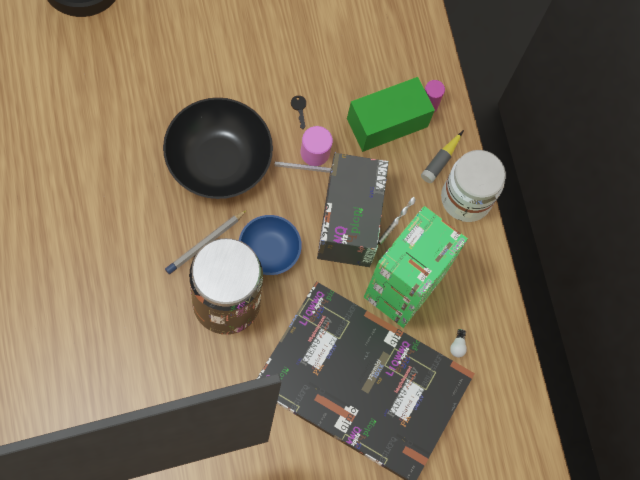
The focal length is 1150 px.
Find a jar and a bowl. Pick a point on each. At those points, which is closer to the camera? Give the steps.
Jar: at (226, 286), depth ≈ 132.0 cm
Bowl: at (273, 242), depth ≈ 148.8 cm
Depths: 132.0 < 148.8
Closer: jar
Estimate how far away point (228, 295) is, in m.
1.317
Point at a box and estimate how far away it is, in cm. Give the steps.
Location: (353, 210)
Edges: (345, 263), (361, 157)
Apparent span = √((361 − 345)² + (263 − 157)²) = 107 px
True span ≈ 13.7 cm
Depth = focal length × true span ÷ apparent span = 1150 × 13.7 ÷ 107 = 147.2 cm
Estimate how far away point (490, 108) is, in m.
2.537
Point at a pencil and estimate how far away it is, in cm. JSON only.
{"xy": [202, 242], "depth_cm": 147.5}
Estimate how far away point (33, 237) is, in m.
1.471
